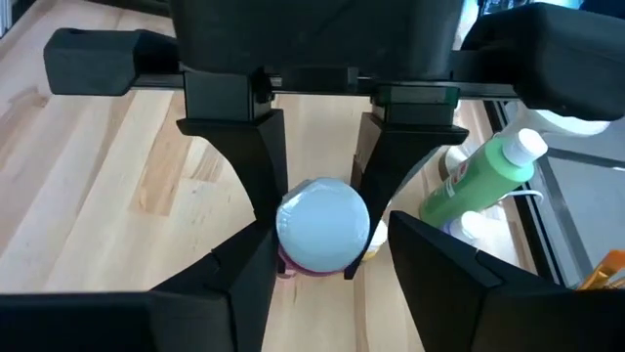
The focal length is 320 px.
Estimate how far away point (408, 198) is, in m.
0.42
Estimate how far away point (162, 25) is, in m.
0.49
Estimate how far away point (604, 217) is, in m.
1.59
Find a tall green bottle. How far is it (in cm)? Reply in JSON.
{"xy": [498, 167], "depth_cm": 28.8}
